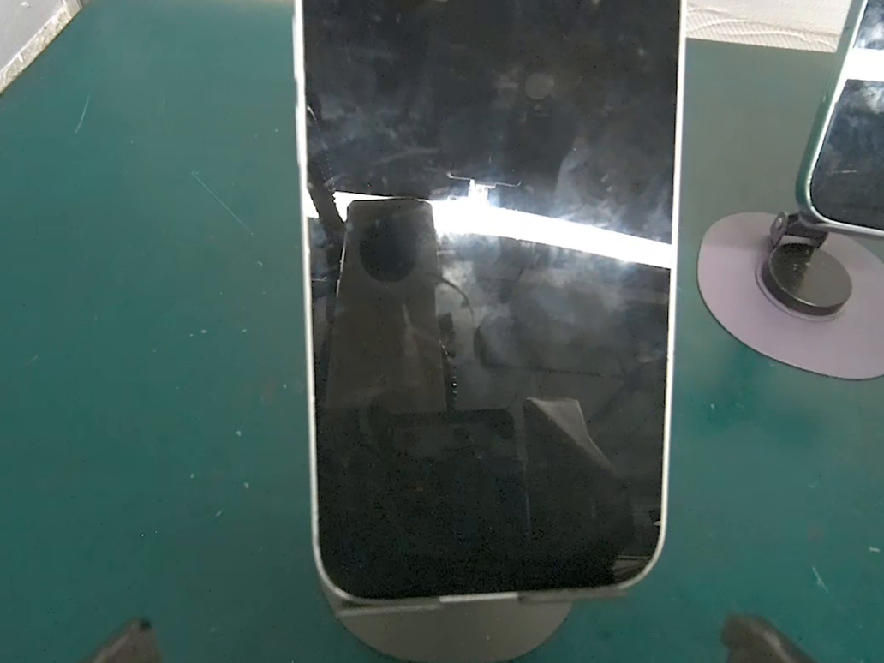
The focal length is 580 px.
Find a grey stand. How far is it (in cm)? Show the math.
Position in the image: (464, 630)
Edges: (344, 625), (551, 634)
Size in the image = √((551 - 344)² + (634 - 625)²) = 207 px
Physical size ≈ 5.7 cm
Depth = focal length · physical size / size in the image = 580 · 5.7 / 207 = 16.0 cm
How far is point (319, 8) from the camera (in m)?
0.100
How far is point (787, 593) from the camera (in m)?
0.169
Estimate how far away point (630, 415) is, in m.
0.114
